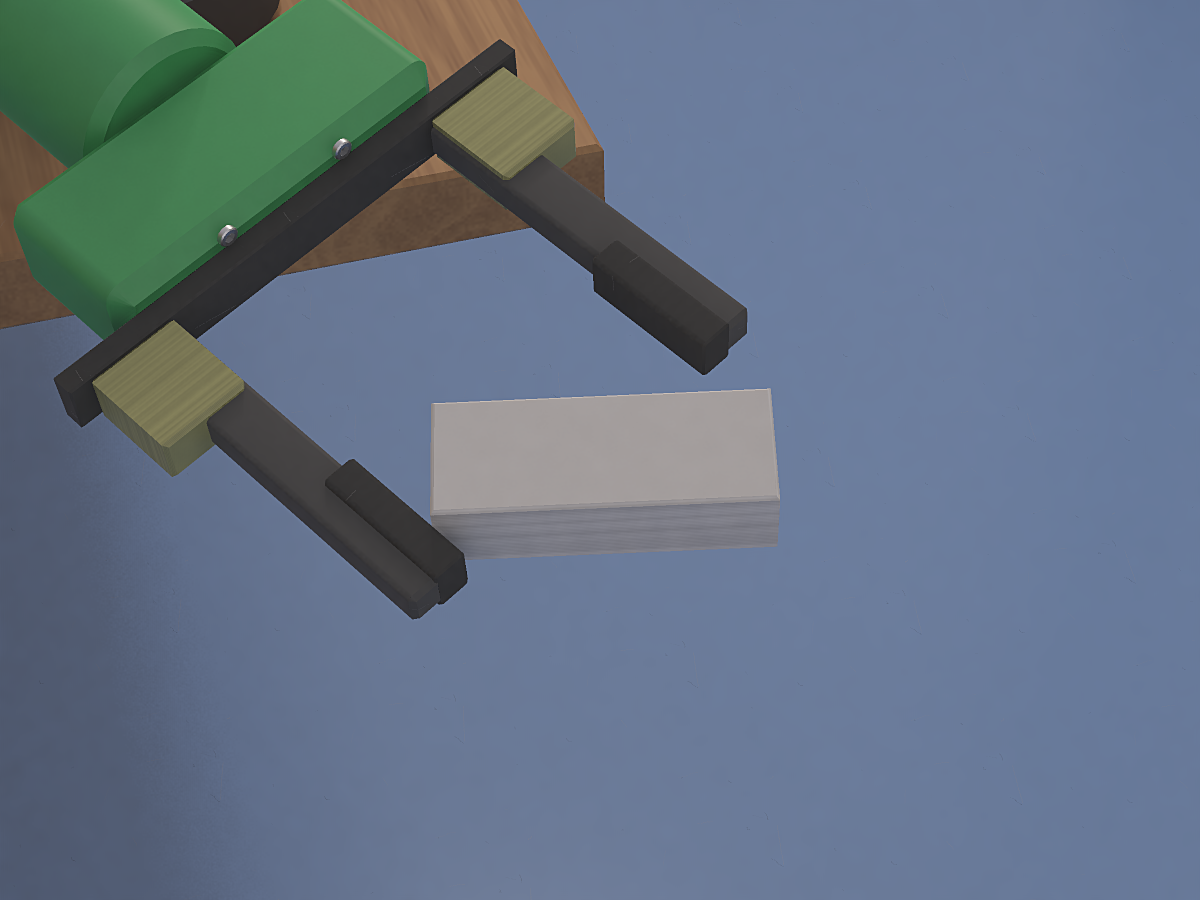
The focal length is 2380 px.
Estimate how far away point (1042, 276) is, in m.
2.013
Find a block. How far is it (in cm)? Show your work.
Pixel: (605, 474)
Endpoints: (430, 482), (776, 467)
Size in the image = √((776 - 430)² + (482 - 467)²) = 346 px
Real size ≈ 7.1 cm
Depth = focal length × real size / size in the image = 2380 × 7.1 / 346 = 48.8 cm
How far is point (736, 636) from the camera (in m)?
1.690
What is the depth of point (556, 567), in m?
1.748
